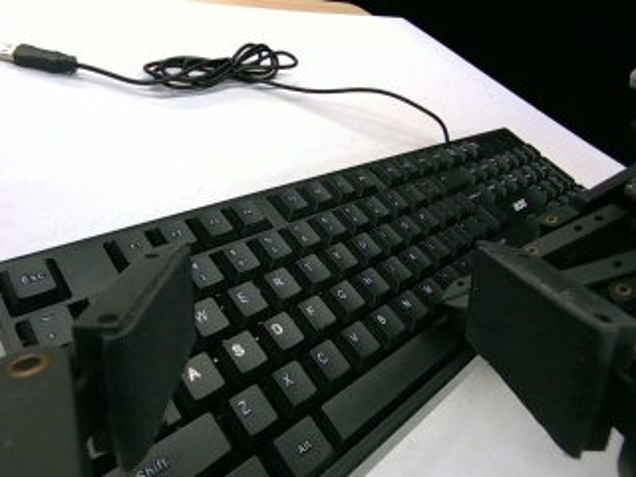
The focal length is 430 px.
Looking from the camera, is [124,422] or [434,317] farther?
[434,317]

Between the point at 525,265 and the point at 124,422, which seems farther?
the point at 525,265

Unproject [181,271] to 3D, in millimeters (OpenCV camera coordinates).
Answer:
(-30, 7, 93)

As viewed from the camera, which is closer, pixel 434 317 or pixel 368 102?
pixel 434 317

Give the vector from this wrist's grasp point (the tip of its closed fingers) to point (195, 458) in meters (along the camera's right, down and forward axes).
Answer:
(-0.042, 0.059, 0.015)

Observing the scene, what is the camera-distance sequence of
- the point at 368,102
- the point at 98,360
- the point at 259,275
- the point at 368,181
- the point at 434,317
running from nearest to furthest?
the point at 98,360, the point at 259,275, the point at 434,317, the point at 368,181, the point at 368,102

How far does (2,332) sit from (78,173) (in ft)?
0.35

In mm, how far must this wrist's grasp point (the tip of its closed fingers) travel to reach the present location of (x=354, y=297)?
85

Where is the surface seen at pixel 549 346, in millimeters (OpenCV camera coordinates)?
(42, 20, 79)

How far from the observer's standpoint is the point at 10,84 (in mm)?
245

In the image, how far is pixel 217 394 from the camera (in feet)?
0.48

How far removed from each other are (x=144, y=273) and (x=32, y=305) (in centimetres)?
9.0

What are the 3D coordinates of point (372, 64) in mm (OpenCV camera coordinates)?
(59, -190, 475)

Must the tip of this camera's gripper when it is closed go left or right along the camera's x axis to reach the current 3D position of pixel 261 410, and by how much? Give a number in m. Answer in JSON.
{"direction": "left", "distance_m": 0.024}

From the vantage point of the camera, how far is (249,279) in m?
0.18

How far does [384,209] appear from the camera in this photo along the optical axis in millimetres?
250

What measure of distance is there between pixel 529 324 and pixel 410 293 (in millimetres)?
128

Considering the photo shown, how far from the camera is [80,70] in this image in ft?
0.92

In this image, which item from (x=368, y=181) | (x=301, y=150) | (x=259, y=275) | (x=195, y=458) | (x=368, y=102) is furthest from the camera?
(x=368, y=102)

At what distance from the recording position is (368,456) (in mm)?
156

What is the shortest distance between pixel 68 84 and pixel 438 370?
27.2 centimetres

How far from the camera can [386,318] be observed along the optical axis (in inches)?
7.70

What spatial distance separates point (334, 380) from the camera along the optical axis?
16.6 centimetres

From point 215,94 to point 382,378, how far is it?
0.787 ft

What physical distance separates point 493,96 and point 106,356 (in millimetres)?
574

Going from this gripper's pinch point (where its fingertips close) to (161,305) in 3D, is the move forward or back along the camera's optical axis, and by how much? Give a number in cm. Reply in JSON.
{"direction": "back", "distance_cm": 3.4}

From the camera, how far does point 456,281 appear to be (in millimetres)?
223
